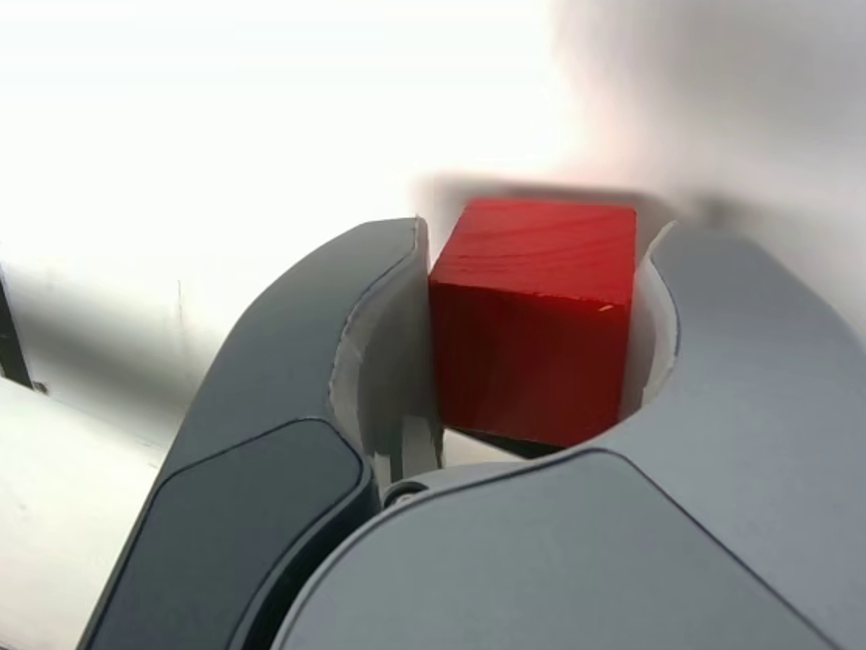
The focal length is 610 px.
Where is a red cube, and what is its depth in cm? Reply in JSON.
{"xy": [532, 279], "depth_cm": 11.8}
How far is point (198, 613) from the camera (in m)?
0.057
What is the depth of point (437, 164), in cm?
17.1
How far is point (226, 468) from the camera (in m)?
0.071
